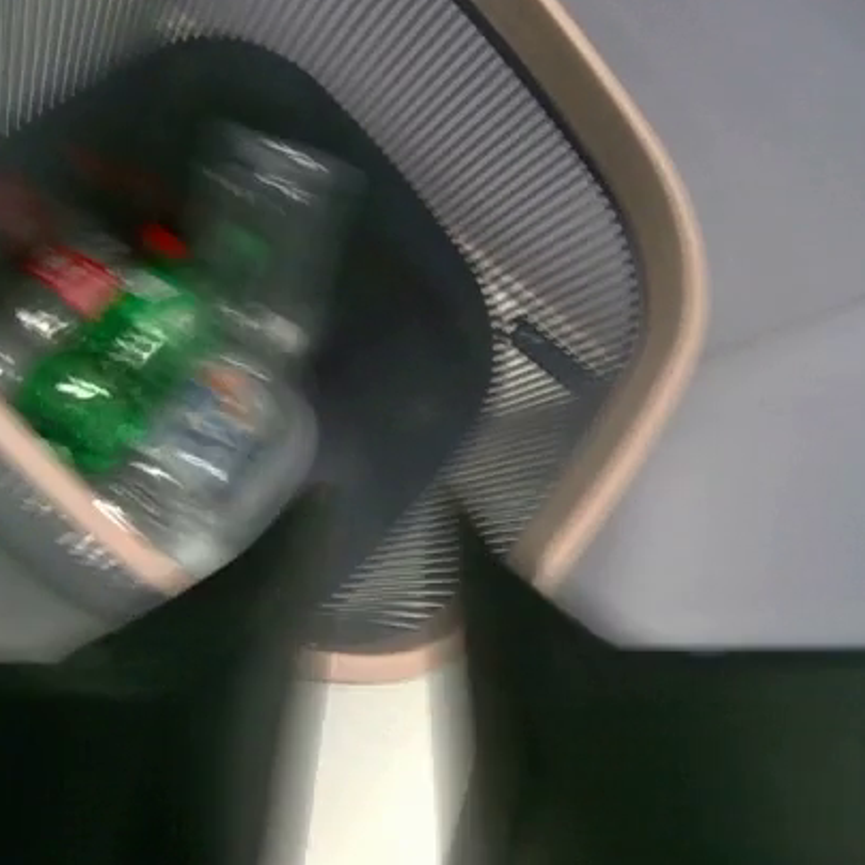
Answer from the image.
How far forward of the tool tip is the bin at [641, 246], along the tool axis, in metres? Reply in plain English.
The forward distance from the fingertips along the approach axis to the bin at [641, 246] is 0.185 m.

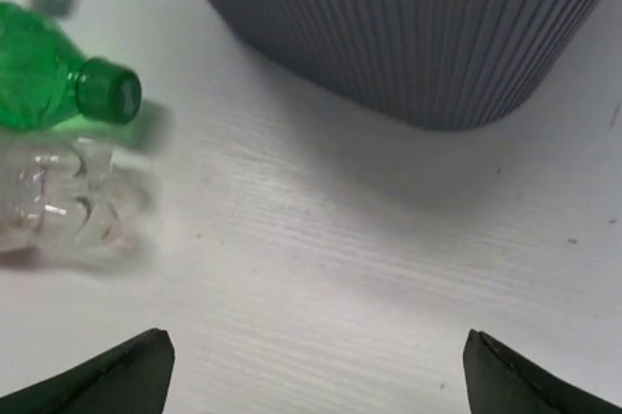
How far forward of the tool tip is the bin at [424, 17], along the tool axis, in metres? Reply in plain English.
The forward distance from the fingertips along the approach axis to the bin at [424, 17] is 0.079 m.

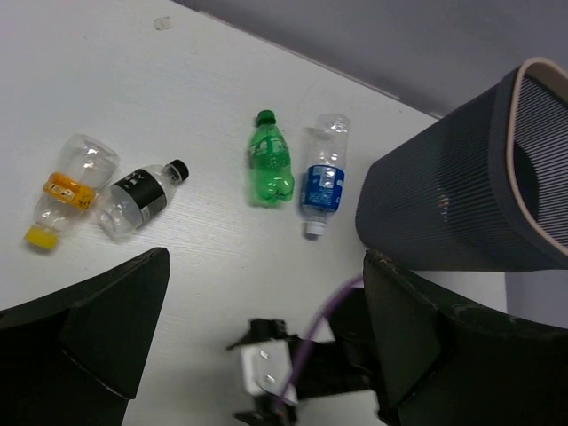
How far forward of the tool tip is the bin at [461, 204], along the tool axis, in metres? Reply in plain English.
The forward distance from the fingertips along the approach axis to the bin at [461, 204] is 0.208 m.

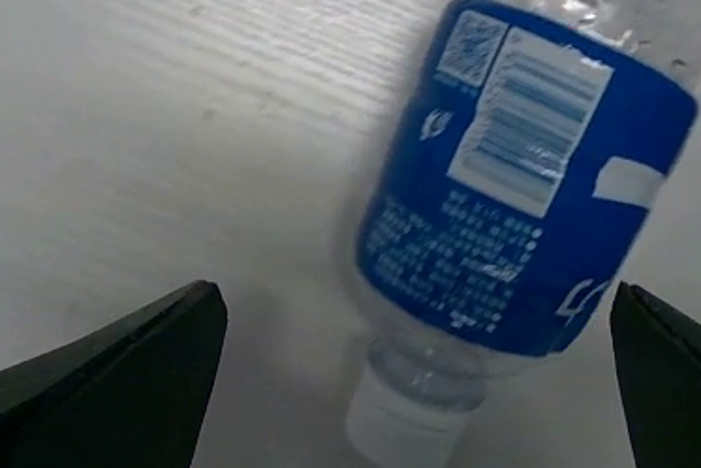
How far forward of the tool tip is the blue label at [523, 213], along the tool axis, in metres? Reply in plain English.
The forward distance from the fingertips along the approach axis to the blue label at [523, 213] is 0.016 m.

